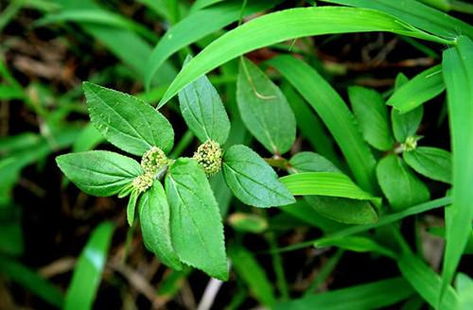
1. Using depth, how far is the light green new leaf located at 284,32 from the small bud located at 209,157? Roughly is fine. Spell it out.
Four centimetres
2. The leaf pair located at 155,204: how wide? Roughly is fine. Spell it out.
Two centimetres
3. How long is the leaf pair located at 155,204, measured along its longest visible side? Roughly is fine. Spell it out.
Six centimetres
